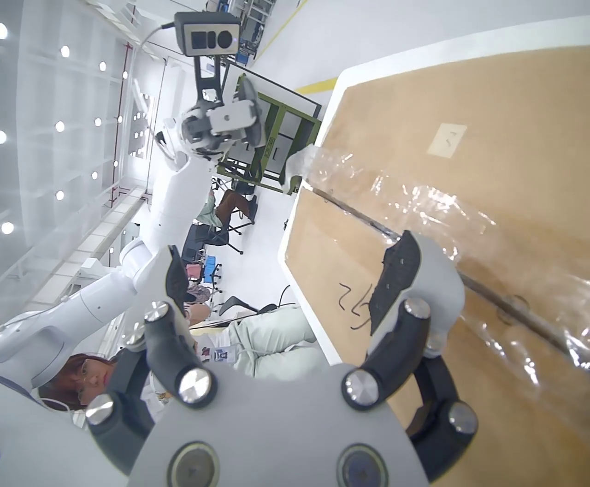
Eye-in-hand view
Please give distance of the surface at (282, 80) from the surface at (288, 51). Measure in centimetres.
44 centimetres

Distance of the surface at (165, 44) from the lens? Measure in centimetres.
526 centimetres

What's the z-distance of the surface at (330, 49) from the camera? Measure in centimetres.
193 centimetres

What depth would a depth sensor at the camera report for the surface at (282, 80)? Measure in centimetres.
297 centimetres

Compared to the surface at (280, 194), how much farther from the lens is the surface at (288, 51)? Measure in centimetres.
55 centimetres

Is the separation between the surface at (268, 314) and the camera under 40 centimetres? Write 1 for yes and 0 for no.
0

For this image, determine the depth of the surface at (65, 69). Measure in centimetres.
388 centimetres

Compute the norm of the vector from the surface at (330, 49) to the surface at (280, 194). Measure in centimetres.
146 centimetres

